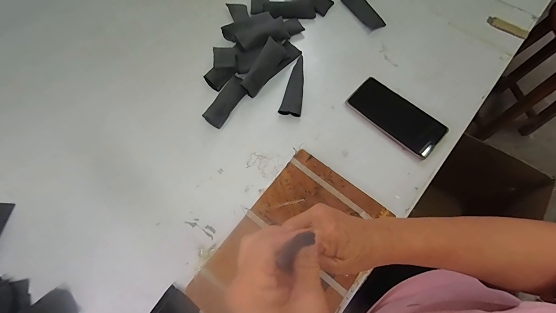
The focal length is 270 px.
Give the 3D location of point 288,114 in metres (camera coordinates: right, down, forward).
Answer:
(0.019, -0.075, 0.469)

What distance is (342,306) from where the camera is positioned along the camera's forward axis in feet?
1.21

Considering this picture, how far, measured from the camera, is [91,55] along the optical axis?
0.54 metres

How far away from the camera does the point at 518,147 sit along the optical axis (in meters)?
1.23

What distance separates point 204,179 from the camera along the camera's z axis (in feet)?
1.45

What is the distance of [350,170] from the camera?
17.61 inches

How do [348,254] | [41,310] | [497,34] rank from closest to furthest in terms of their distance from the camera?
[348,254] → [41,310] → [497,34]

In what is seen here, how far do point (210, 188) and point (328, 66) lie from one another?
1.052ft

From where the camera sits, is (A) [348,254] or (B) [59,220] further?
(B) [59,220]

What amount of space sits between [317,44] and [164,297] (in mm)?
512

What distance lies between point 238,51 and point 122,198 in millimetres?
323

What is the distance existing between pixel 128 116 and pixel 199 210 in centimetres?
21.5

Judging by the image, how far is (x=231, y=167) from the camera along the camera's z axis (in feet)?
1.47

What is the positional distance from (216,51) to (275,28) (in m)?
0.11

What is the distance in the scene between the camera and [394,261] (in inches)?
10.59

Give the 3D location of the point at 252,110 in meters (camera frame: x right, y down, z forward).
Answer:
(-0.048, -0.084, 0.491)

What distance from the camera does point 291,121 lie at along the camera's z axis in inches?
18.61

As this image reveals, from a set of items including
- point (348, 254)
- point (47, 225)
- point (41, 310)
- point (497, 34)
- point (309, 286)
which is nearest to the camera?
point (309, 286)

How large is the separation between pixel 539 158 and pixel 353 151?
4.376ft

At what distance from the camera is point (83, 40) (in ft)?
1.85

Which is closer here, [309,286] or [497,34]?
[309,286]

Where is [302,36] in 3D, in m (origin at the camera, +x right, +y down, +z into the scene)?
(0.050, -0.245, 0.542)
